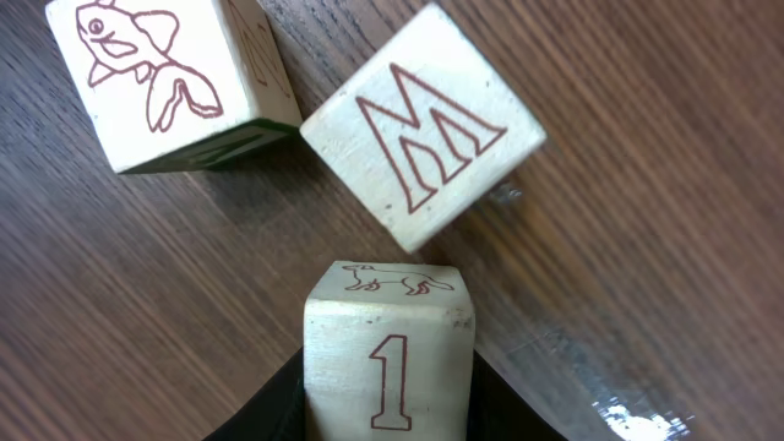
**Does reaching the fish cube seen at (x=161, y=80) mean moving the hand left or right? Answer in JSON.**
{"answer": "left"}

